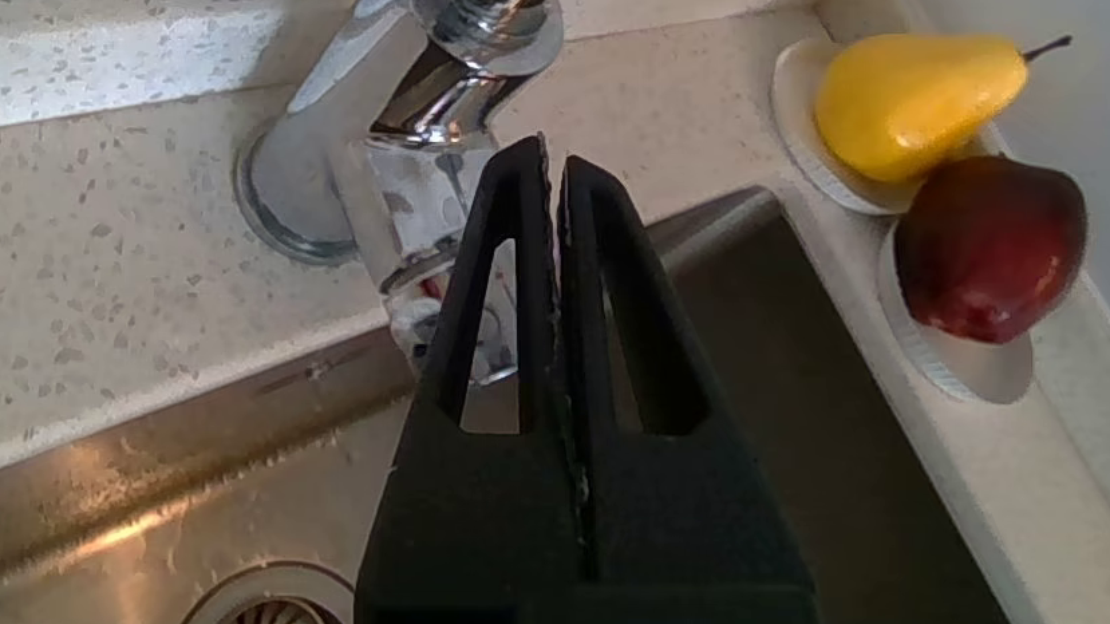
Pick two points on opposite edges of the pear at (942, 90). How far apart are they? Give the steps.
Physical span: about 6.3 cm
Edge pixels: (942, 34), (942, 161)
Apparent span = 161 - 34 = 127 px
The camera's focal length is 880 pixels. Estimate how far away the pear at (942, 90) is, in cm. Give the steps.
Distance from the camera = focal length * physical span / apparent span = 880 * 6.3 / 127 = 43.7 cm
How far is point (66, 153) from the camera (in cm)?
26.5
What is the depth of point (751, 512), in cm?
7.7
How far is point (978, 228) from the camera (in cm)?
40.5
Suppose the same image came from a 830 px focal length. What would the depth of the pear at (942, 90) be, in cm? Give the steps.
Distance from the camera = focal length * physical span / apparent span = 830 * 6.3 / 127 = 41.2 cm
